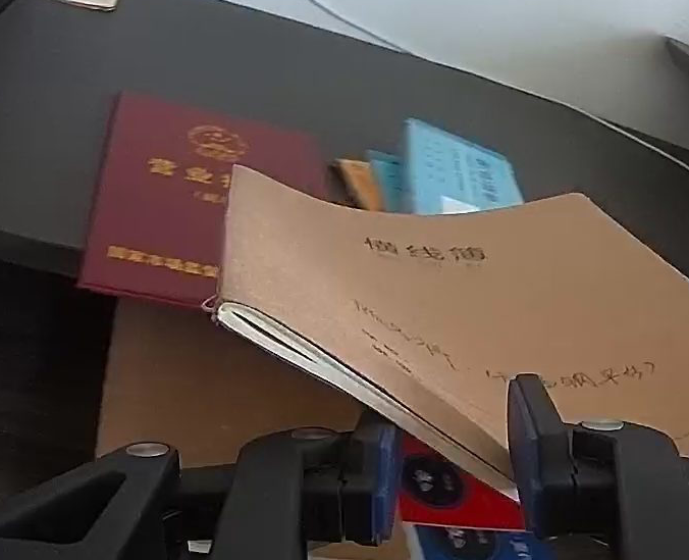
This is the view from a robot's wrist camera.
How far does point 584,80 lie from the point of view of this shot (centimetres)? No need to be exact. Looks like 87 cm.
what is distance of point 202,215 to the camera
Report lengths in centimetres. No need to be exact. Somewhere near 43 cm.
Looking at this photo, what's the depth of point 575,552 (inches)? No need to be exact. The depth is 20 in.
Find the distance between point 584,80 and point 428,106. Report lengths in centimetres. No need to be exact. Best guess: 27 cm.
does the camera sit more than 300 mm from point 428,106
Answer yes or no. yes
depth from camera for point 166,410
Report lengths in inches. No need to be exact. About 18 in from the camera.
